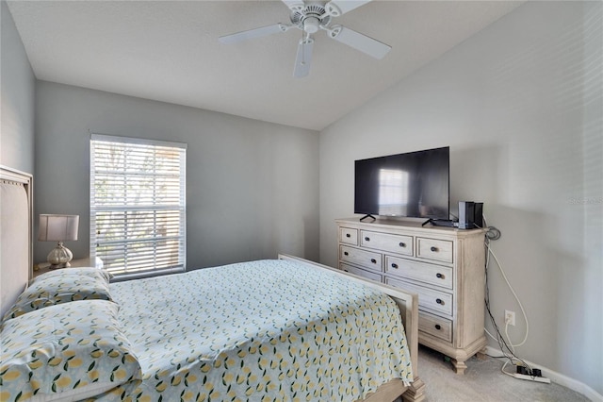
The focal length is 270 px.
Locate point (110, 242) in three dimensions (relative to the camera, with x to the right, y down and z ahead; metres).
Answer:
(-1.98, 0.43, 2.77)

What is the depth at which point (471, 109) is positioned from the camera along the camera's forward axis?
8.56 feet

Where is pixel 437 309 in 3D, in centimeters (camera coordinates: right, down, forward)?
(115, 92, 226)

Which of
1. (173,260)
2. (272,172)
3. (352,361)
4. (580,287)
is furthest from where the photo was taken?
(272,172)

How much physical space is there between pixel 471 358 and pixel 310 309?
1840 mm

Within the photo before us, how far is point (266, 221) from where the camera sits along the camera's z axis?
3.82 m

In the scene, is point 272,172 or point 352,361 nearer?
point 352,361

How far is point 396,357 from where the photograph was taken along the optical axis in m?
1.64

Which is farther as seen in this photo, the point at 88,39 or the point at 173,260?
the point at 173,260

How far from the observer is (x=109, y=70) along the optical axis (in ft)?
7.89

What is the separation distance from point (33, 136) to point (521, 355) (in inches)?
181

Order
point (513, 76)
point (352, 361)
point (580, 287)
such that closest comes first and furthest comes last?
point (352, 361), point (580, 287), point (513, 76)

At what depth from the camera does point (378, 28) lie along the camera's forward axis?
2.36m

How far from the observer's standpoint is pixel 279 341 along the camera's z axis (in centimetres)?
125

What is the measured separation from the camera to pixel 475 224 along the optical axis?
2.33 metres

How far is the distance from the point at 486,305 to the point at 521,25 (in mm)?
2465

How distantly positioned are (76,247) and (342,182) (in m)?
3.21

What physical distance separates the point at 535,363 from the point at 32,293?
11.2ft

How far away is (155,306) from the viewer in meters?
1.64

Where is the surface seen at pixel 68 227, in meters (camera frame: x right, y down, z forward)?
(-1.84, 0.21, 2.10)

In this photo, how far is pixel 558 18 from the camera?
2.09 metres

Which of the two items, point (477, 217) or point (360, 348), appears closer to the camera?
point (360, 348)

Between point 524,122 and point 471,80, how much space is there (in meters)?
0.65
